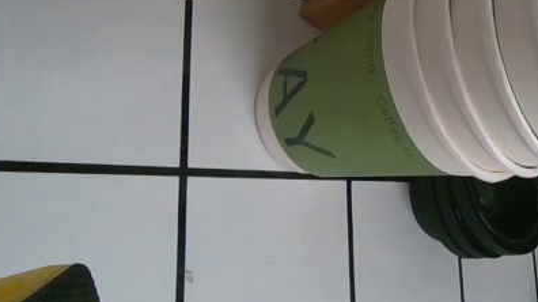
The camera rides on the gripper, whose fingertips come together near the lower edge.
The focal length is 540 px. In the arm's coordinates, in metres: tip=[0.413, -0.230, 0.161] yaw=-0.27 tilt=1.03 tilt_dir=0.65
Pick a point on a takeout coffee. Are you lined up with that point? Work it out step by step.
Takeout coffee: at (427, 72)
Spot straight below the gripper: (64, 271)
Error right in the picture ≈ 0.065 m
Error up in the picture ≈ 0.064 m
Picture right, in the arm's axes = (cos(yaw), sin(yaw)) = (cos(-0.27), sin(-0.27)) = (0.964, -0.267)
Picture up, in the arm's axes = (-sin(yaw), cos(yaw)) = (0.267, 0.964)
Move = error right × picture right + error up × picture up = 0.065 × (0.964, -0.267) + 0.064 × (0.267, 0.964) = (0.080, 0.044) m
Target = tip + move = (0.413, -0.230) + (0.080, 0.044) = (0.493, -0.186) m
Distance to move = √(0.080² + 0.044²) = 0.091 m
Lined up (within 0.02 m)? 0.091 ≥ 0.02, so no
